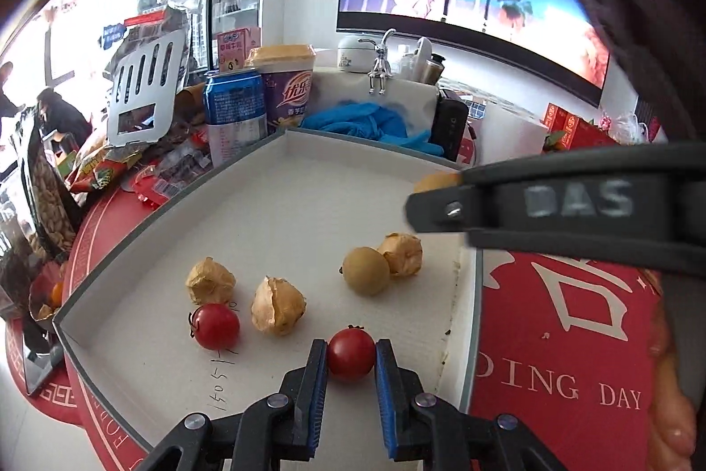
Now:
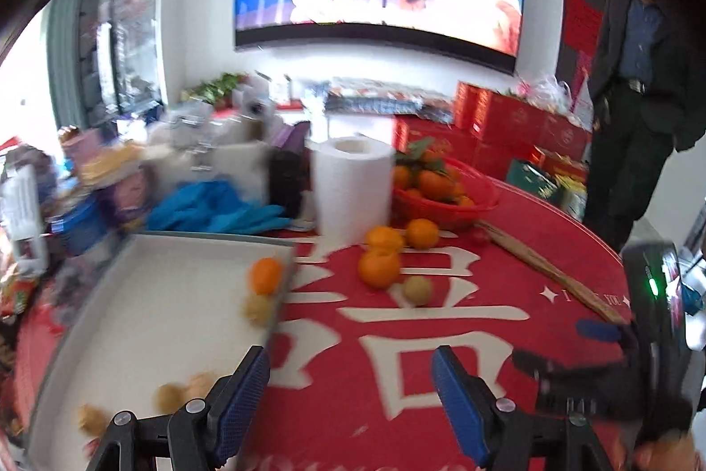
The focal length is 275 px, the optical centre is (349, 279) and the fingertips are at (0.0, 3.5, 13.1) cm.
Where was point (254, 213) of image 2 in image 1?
[421, 144]
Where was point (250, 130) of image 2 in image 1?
[427, 74]
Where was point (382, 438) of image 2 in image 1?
[561, 346]
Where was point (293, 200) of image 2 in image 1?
[454, 147]
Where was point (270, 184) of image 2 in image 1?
[432, 128]
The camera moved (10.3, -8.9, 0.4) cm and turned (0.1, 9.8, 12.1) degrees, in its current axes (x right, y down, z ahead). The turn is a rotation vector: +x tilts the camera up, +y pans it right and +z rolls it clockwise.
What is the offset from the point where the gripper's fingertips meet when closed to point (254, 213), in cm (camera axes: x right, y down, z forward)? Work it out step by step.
Match in image 1: (421, 144)
Lens distortion: too large to triangulate
Depth ≈ 28.0 cm
Right of the camera ≈ -10.4 cm
Down from the camera ≈ -7.1 cm
Offset = (right, down, depth) − fingertips = (-10.4, -7.1, 28.0) − (0.0, 3.5, 13.1) = (-10.4, -10.6, 14.9) cm
If I closed now, would that point be between the fingertips? no
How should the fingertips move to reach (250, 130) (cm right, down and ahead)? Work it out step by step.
Match in image 1: (427, 74)
Lens distortion: too large to triangulate
Depth ≈ 24.7 cm
Right of the camera ≈ -10.5 cm
Down from the camera ≈ -15.8 cm
Offset = (right, down, depth) − fingertips = (-10.5, -15.8, 24.7) − (0.0, 3.5, 13.1) = (-10.5, -19.3, 11.6) cm
If I closed now, would that point be between the fingertips? no
